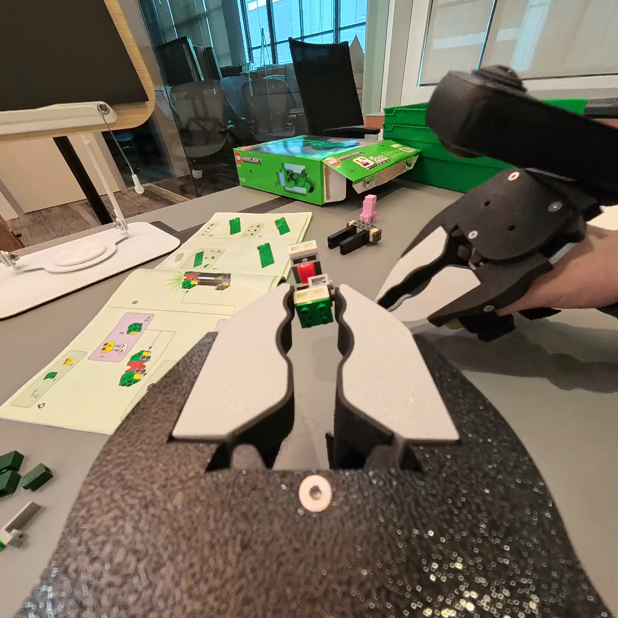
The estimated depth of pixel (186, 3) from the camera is 422 centimetres.
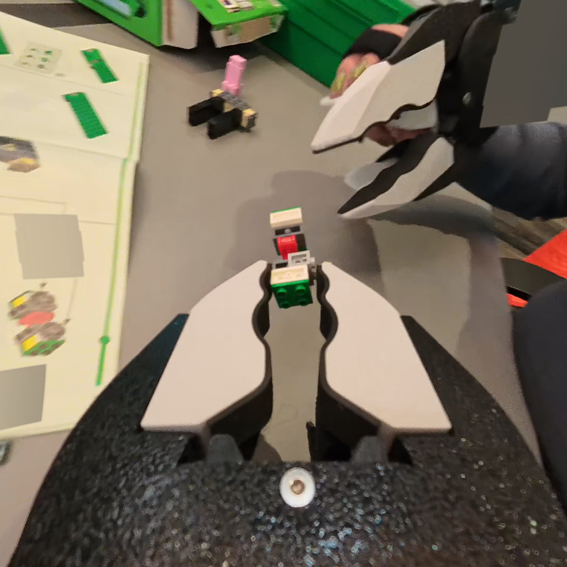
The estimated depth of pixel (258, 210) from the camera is 25 centimetres.
